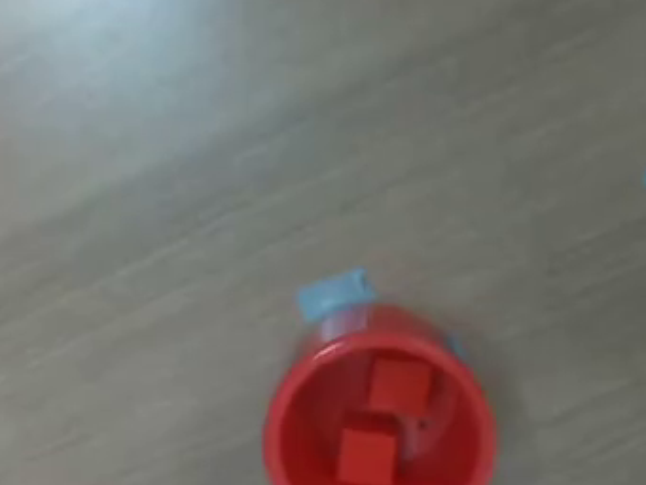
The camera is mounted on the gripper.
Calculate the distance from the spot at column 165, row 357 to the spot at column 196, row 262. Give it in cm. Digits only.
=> 4.9
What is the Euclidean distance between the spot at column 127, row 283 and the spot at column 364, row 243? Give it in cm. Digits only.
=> 11.2
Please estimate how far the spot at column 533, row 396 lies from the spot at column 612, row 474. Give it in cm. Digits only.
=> 5.5
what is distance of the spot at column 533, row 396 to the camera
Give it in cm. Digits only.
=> 55.2
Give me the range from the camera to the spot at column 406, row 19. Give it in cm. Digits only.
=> 51.0
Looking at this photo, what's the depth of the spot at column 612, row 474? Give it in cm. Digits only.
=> 56.2
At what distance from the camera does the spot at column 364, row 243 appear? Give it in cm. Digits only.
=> 53.4
